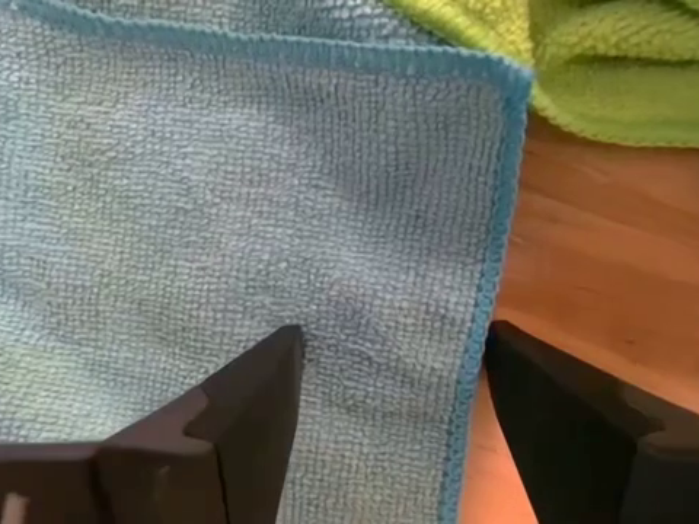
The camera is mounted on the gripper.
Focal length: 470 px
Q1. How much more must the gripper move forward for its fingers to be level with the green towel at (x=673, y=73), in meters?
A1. 0.006 metres

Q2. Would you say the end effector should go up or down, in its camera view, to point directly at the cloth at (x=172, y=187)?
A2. up

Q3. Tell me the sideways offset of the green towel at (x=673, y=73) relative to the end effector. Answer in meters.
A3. 0.054 metres right

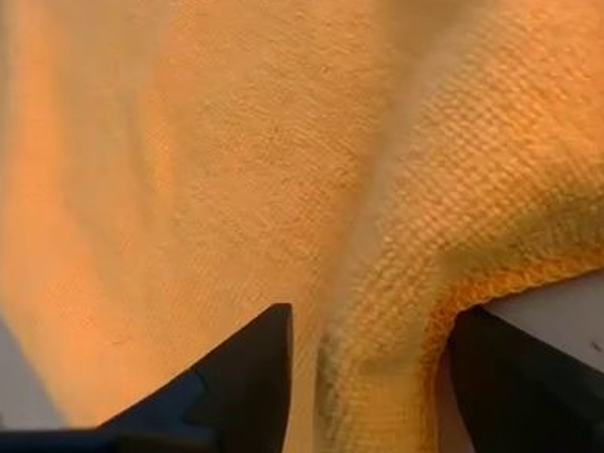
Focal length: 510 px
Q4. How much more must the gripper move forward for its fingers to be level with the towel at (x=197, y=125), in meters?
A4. 0.058 metres

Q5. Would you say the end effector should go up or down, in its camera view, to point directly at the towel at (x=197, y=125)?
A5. up

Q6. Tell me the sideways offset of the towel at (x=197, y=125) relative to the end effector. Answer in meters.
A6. 0.050 metres left

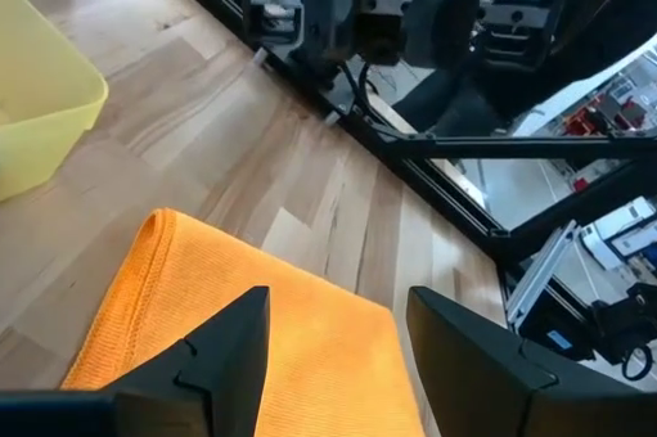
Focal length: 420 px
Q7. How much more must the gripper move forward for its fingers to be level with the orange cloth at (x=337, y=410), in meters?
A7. 0.118 metres

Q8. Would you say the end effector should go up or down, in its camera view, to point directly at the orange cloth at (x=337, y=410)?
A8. down

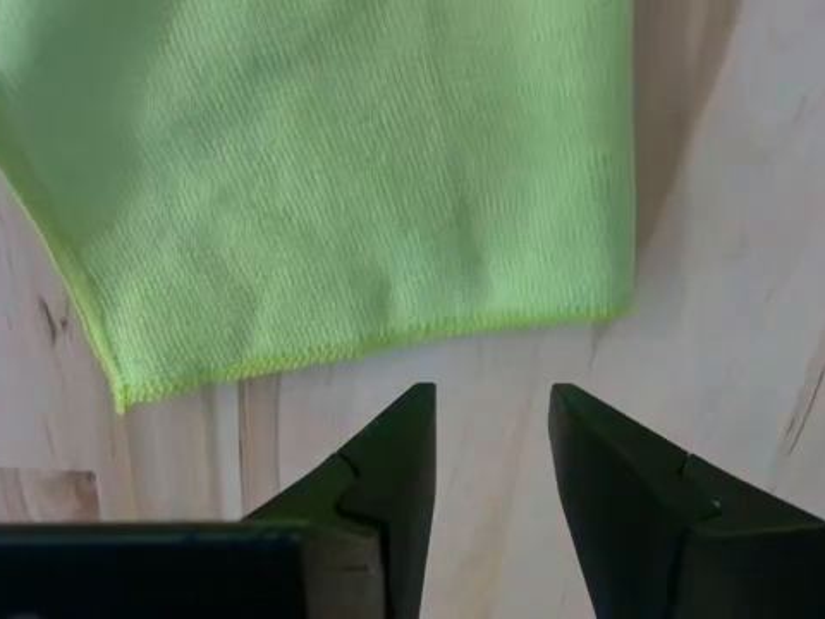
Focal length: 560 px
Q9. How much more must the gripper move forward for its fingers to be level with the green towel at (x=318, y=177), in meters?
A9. 0.053 metres

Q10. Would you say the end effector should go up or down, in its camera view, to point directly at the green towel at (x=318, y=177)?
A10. up

